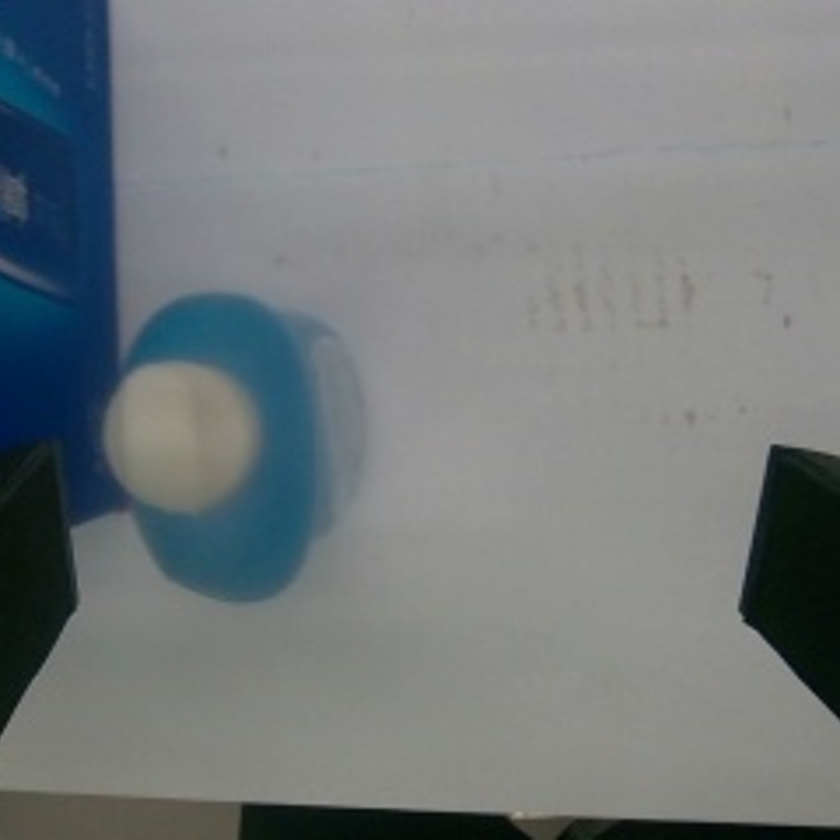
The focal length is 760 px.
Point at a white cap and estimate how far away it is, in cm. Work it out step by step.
Pixel: (183, 428)
Opposite edges: (106, 437), (260, 437)
Apparent size = 260 − 106 = 154 px
Actual size ≈ 3.3 cm
Depth = focal length × actual size ÷ apparent size = 760 × 3.3 ÷ 154 = 16.3 cm
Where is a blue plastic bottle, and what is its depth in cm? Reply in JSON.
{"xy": [232, 446], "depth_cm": 16.2}
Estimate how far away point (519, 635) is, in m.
0.344
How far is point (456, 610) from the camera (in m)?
0.344
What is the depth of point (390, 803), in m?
0.347
